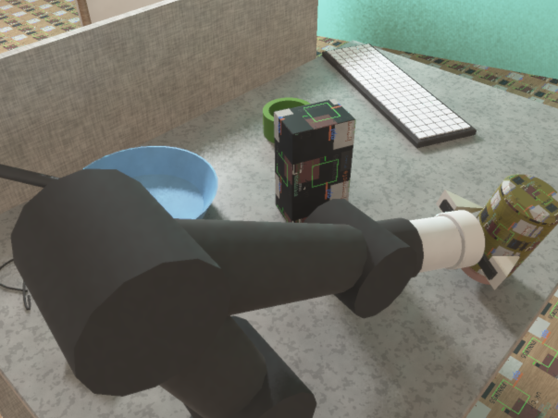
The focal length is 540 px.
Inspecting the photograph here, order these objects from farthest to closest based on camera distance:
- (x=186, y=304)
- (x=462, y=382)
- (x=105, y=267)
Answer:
(x=462, y=382) > (x=186, y=304) > (x=105, y=267)

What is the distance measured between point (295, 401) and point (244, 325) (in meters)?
0.089

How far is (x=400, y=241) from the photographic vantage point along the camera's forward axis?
580 mm

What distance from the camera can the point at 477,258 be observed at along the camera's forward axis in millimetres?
654

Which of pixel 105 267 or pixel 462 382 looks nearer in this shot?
pixel 105 267

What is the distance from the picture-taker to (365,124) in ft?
3.531

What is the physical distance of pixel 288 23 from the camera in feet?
4.525

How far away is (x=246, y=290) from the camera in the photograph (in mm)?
386

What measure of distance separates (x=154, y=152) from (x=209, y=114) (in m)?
0.210

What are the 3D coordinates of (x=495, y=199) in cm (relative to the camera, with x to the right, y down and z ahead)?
(26.8, -1.2, 67.0)

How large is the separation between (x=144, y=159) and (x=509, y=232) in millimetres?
598

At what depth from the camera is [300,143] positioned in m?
0.743

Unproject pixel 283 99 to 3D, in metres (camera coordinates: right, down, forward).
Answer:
(0.009, -0.214, 1.059)

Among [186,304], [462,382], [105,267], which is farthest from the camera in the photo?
[462,382]

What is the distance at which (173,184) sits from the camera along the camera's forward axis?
92.4cm

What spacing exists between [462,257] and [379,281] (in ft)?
0.436

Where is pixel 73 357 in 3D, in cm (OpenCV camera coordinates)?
(-10.3, 7.5, 27.2)

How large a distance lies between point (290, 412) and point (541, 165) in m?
0.724

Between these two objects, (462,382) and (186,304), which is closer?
(186,304)

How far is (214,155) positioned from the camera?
996 mm

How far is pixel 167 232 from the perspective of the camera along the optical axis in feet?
0.995

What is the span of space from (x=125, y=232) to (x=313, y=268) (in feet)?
0.687
